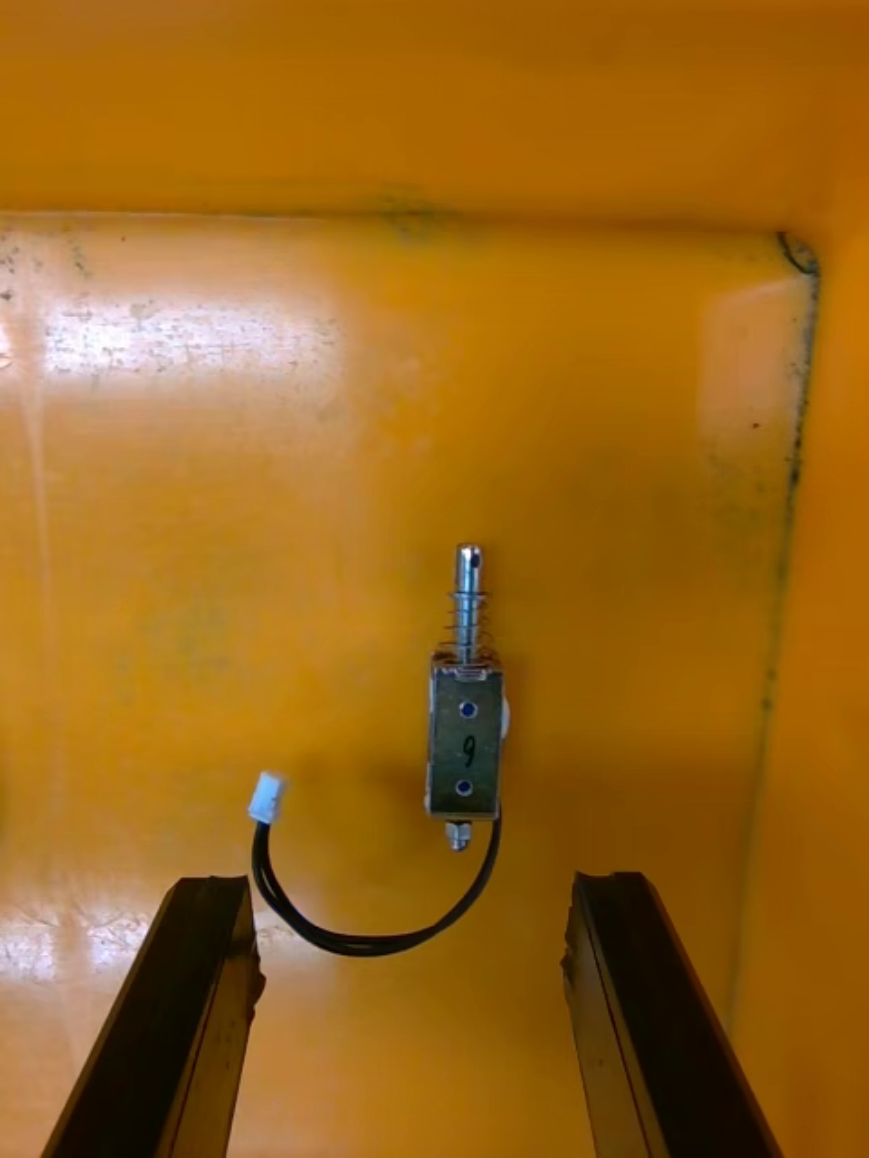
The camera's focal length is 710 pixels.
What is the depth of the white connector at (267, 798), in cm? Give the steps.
Actual span ≈ 1.0 cm
Opposite edges: (260, 820), (275, 775)
Span in the image = √((275 - 260)² + (820 - 775)²) = 47 px
Depth = focal length × actual span / span in the image = 710 × 1.0 / 47 = 15.1 cm
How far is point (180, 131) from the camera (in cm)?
10.6
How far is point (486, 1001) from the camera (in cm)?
16.3
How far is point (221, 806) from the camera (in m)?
0.15
